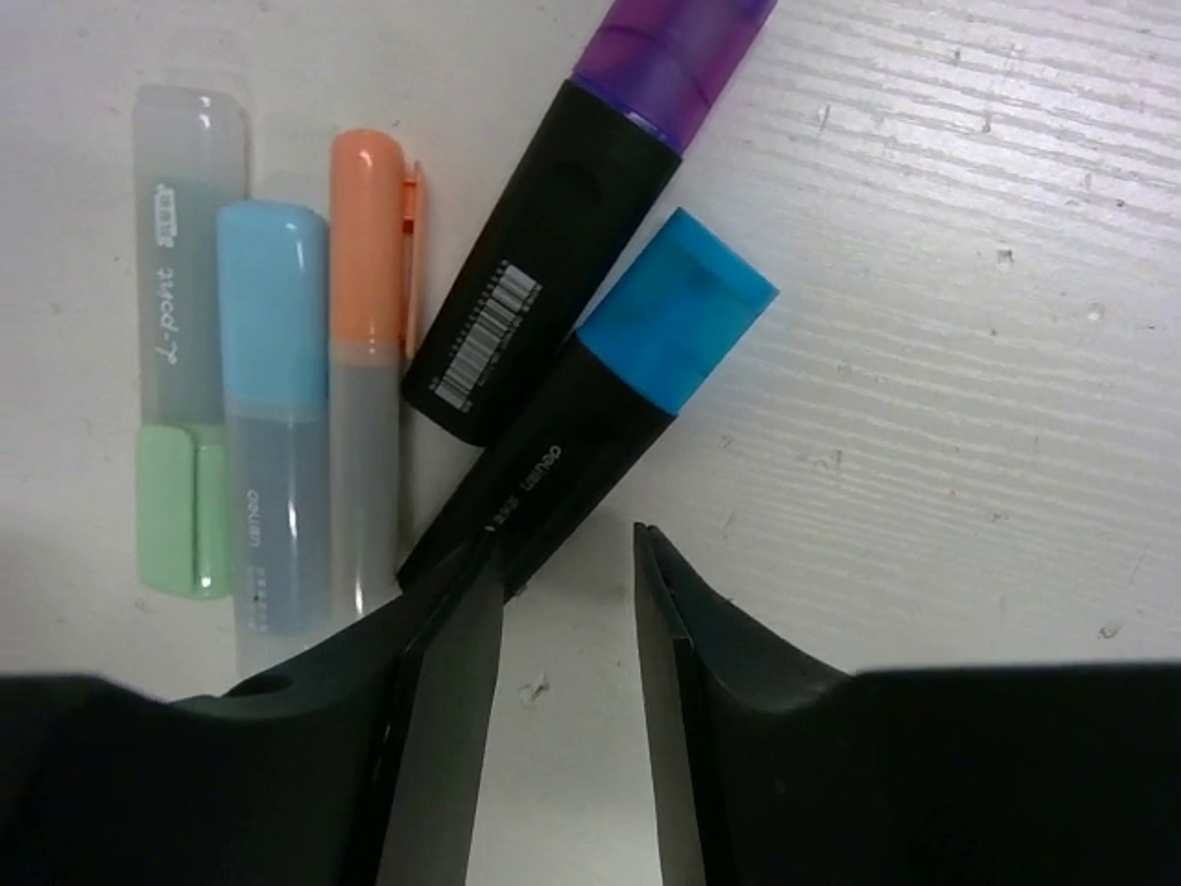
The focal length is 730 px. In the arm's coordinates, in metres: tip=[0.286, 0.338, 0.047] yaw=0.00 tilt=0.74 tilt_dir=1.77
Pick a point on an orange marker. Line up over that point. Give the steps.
Orange marker: pixel (379, 194)
Spot straight below the gripper: (574, 535)
Offset right in the picture ≈ -0.036 m
Offset up in the picture ≈ 0.070 m
Picture right, in the arm's axes = (cos(yaw), sin(yaw)) = (cos(0.00), sin(0.00)) = (1.000, 0.000)
Picture up, in the arm's axes = (-sin(yaw), cos(yaw)) = (0.000, 1.000)
Move = offset right × picture right + offset up × picture up = -0.036 × (1.000, 0.000) + 0.070 × (0.000, 1.000) = (-0.036, 0.070) m
Goal = tip + move = (0.286, 0.338) + (-0.036, 0.070) = (0.250, 0.408) m
Length of the move = √((-0.036)² + 0.070²) = 0.079 m
Lined up to begin with (within 0.02 m)? 0.079 ≥ 0.02, so no
